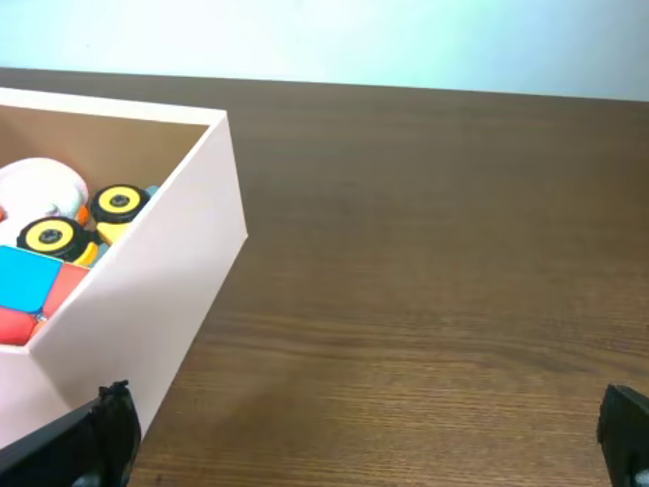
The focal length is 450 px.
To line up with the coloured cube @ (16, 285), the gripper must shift left.
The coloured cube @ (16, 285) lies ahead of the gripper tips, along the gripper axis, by 8.6 centimeters.
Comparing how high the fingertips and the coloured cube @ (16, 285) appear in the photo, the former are lower.
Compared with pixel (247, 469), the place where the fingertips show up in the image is higher.
